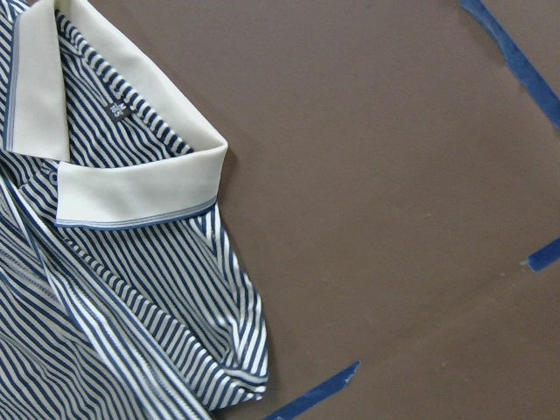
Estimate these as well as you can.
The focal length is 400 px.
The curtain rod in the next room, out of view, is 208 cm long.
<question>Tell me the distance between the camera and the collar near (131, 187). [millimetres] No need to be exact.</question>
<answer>Roughly 286 millimetres from the viewpoint.</answer>
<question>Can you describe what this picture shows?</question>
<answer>A navy and white striped garment with a cream collar lies at the left of a plain brown surface marked with strips of blue tape.</answer>
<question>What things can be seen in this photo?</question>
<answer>A striped garment, strips of tape</answer>
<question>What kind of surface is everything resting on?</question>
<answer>A flat brown surface</answer>
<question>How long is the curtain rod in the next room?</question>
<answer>The curtain rod is 208 cm long.</answer>
